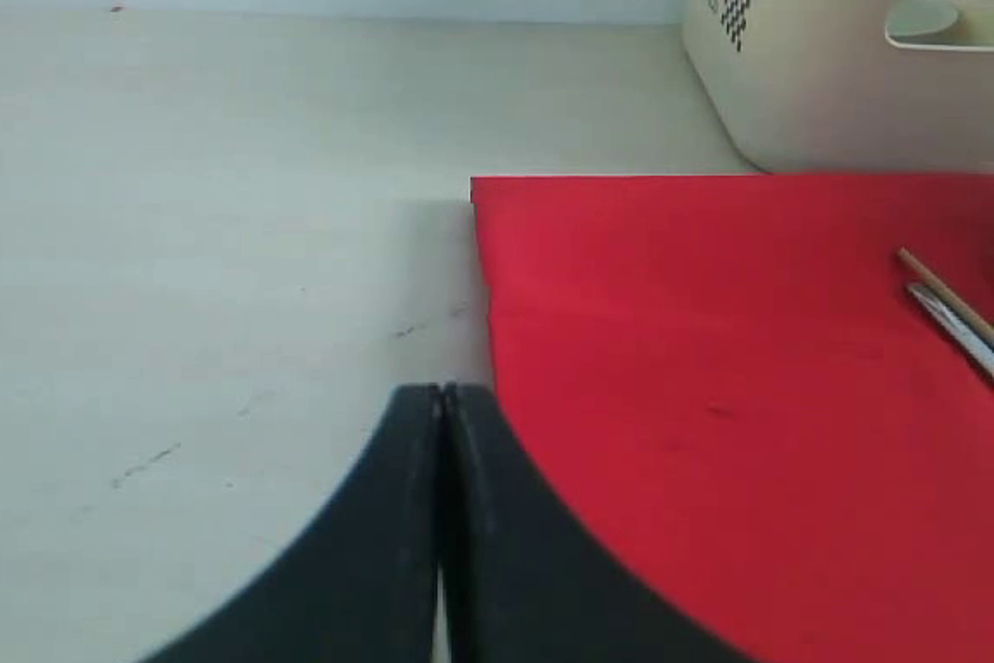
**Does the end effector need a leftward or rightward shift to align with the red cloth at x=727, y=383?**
right

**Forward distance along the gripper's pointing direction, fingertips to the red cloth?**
8 inches

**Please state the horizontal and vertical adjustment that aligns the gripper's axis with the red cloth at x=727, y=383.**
5 inches right, 4 inches down

